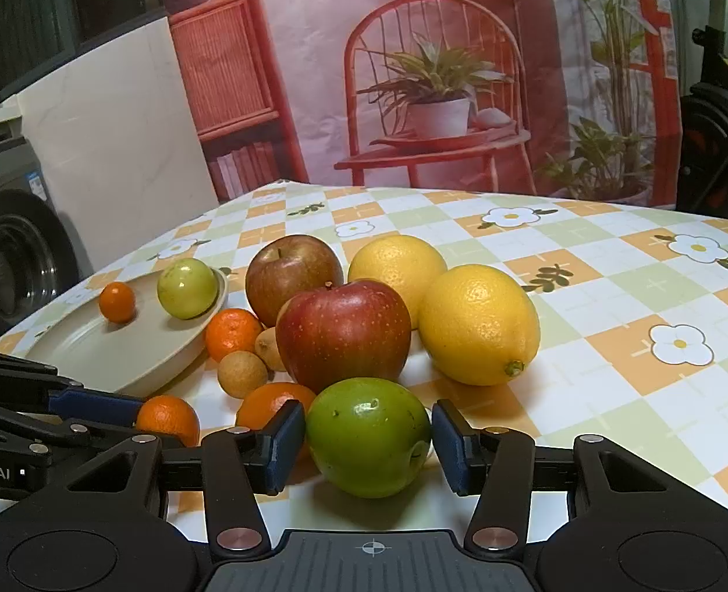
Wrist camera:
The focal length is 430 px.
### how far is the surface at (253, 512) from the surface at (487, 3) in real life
about 1021 millimeters

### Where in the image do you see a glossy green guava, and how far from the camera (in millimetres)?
(368, 436), 130 millimeters

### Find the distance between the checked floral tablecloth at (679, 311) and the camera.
about 214 millimeters

